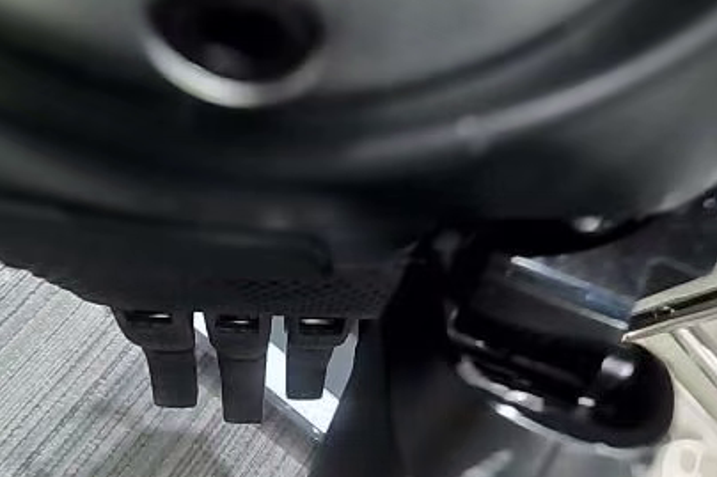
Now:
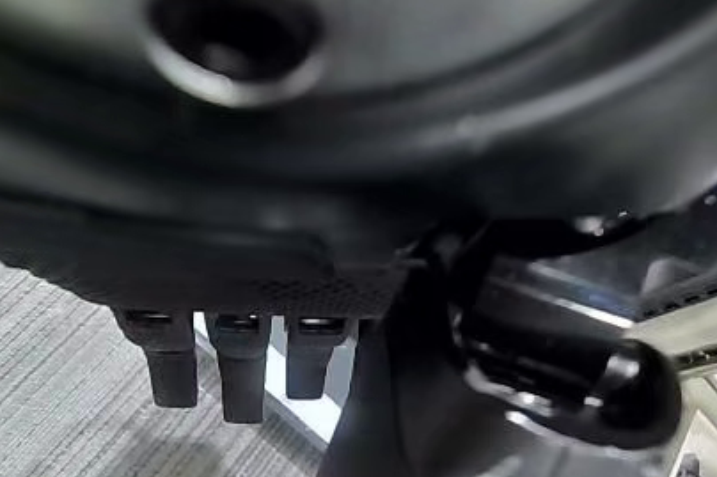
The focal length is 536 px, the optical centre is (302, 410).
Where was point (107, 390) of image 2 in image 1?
[63, 361]
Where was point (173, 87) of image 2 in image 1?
on the gripper
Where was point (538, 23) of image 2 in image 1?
on the gripper
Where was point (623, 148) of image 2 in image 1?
on the gripper
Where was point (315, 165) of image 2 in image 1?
on the gripper
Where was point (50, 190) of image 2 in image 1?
on the gripper
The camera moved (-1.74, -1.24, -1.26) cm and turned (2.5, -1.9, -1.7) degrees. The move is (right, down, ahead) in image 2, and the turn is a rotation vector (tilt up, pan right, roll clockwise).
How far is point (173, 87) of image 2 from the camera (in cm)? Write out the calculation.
Same point in image 1: it moves with the camera, so can't triangulate
Estimated depth: about 4.8 cm
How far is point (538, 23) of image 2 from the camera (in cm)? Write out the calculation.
Same point in image 1: it moves with the camera, so can't triangulate
Estimated depth: about 4.3 cm
